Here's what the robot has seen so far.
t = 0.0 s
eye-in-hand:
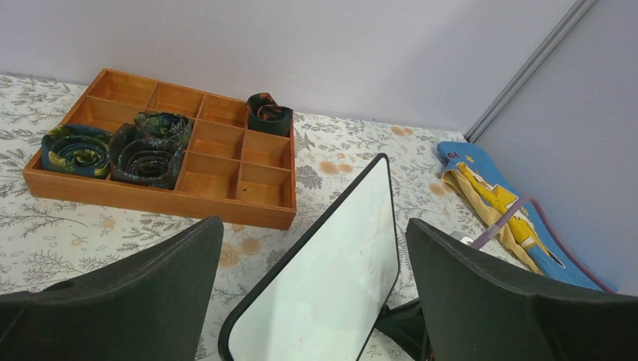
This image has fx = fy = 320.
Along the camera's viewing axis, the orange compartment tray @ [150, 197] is 0.434 m out.
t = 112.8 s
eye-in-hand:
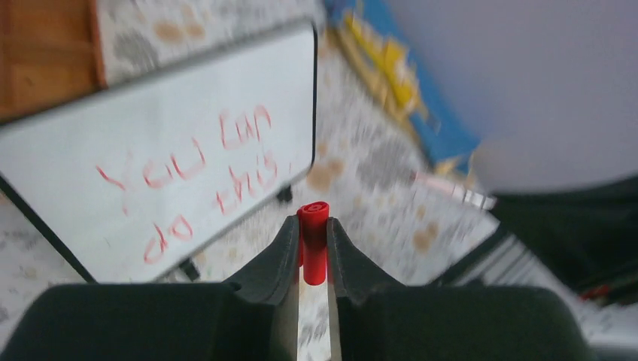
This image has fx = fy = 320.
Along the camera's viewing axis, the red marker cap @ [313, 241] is 0.144 m out.
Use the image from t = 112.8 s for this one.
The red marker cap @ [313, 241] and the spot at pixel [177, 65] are 0.191 m apart.
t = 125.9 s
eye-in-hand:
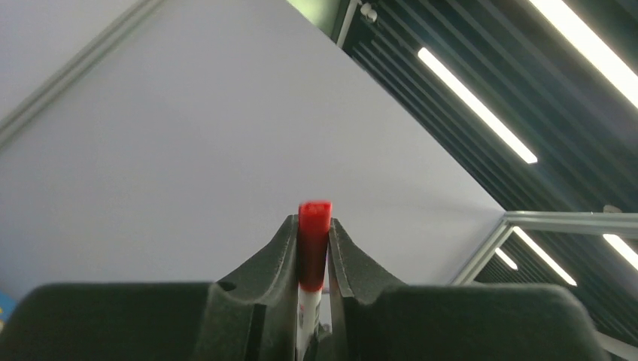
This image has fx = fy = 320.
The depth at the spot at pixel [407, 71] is 2.719 m.
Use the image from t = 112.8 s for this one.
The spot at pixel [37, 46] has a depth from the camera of 0.351 m.
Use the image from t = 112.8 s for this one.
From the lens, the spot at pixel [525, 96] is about 0.644 m away.
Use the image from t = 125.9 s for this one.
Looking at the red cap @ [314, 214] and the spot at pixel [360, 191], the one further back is the spot at pixel [360, 191].
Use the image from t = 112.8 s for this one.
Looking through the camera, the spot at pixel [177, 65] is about 0.249 m away.
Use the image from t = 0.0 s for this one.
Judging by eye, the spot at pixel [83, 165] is 0.426 m from the camera.
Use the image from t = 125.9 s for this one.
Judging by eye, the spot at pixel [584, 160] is 2.130 m from the camera.
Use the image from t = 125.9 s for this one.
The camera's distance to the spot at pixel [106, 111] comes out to 0.768 m.
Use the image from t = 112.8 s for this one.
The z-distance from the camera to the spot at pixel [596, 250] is 0.215 m.
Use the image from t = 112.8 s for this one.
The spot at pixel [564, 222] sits 0.217 m from the camera.
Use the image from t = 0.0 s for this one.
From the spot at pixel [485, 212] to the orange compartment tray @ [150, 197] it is 0.638 m.
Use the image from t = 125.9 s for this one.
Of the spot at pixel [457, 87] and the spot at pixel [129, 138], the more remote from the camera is the spot at pixel [457, 87].
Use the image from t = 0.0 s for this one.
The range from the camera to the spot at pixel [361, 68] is 0.719 m.
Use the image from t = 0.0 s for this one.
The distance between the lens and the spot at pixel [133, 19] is 0.526 m.
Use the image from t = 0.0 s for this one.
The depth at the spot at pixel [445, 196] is 0.726 m.
